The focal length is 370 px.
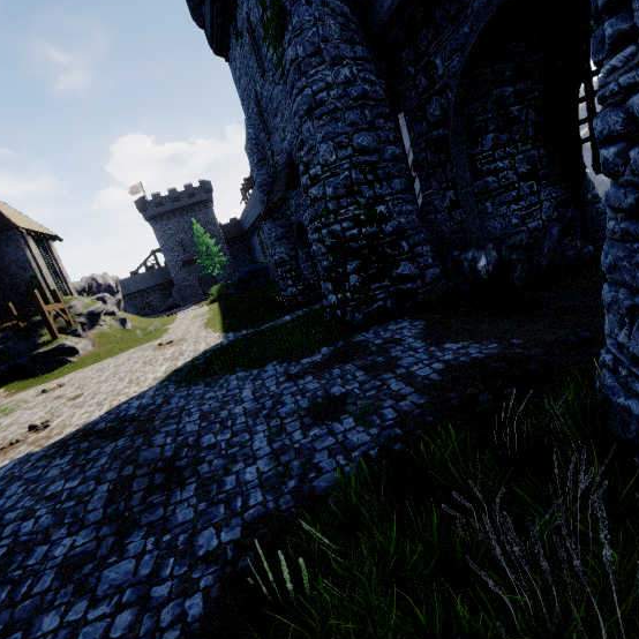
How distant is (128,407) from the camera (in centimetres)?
994

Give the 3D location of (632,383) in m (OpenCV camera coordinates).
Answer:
(3.14, 0.66, 3.84)

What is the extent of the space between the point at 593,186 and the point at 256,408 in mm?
15509

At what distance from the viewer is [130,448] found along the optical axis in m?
7.18

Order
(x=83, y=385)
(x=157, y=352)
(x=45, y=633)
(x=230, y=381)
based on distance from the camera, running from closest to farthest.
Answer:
(x=45, y=633), (x=230, y=381), (x=83, y=385), (x=157, y=352)

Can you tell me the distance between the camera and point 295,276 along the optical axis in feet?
66.3

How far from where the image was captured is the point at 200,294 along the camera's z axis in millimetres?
60251

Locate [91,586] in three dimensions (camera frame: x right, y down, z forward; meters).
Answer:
(-2.70, 3.16, 4.08)

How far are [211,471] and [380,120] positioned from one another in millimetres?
11333

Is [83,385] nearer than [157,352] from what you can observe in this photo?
Yes

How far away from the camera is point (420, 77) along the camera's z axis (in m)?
11.8

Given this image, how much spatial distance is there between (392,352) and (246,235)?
5792 cm

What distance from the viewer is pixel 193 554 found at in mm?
4228

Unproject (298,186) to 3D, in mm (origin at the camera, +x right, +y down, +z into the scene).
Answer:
(-865, -5085, 14483)

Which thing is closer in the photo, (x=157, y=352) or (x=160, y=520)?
(x=160, y=520)

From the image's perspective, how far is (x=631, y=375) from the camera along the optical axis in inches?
154

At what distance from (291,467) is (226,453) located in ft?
5.49

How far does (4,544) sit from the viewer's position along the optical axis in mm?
5117

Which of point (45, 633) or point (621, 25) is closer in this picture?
point (621, 25)

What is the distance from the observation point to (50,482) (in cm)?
659

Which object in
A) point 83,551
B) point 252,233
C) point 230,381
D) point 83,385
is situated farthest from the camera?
point 252,233

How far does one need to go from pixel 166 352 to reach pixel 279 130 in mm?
10726

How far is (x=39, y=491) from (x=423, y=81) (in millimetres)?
14208
